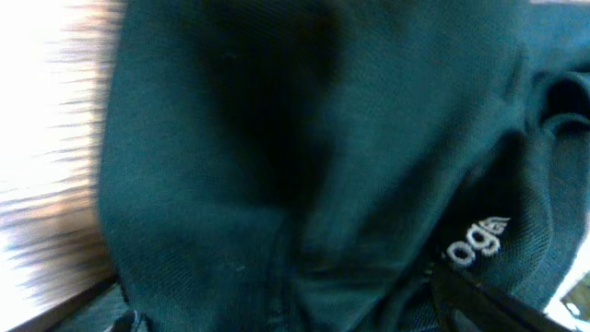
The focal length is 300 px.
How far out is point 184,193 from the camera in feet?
0.27

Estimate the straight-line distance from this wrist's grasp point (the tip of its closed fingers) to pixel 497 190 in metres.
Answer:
0.08

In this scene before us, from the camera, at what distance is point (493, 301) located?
6.6 cm

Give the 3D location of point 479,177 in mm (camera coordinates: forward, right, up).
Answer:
(108, 67, -4)

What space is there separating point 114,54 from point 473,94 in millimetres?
107

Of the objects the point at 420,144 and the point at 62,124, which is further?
the point at 420,144

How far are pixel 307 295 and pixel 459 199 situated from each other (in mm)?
62

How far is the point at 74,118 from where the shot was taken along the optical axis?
73mm

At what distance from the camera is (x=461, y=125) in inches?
3.93

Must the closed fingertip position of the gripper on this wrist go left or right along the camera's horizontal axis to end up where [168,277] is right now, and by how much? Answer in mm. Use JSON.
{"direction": "left", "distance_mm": 35}

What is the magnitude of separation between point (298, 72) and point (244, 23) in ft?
0.06

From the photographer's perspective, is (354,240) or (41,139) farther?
(354,240)

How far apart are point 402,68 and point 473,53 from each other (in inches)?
1.13

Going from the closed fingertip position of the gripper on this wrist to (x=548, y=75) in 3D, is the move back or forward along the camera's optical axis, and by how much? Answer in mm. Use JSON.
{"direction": "forward", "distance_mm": 39}

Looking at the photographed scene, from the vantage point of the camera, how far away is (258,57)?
0.251 feet

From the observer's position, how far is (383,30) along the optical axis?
0.263 ft

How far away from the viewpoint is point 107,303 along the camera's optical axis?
7.0cm

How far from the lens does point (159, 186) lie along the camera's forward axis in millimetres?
79

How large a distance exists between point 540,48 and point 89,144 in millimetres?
172

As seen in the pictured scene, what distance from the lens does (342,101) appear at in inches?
3.14

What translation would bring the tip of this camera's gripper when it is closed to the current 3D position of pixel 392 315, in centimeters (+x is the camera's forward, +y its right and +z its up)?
(0.1, 3.2, -1.5)

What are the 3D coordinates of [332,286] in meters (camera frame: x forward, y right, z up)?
(0.094, 0.011, -0.038)

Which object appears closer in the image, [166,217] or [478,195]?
[166,217]

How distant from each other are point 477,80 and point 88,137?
0.385 feet

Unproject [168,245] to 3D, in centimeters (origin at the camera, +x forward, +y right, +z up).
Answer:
(8.2, -3.5, -2.2)
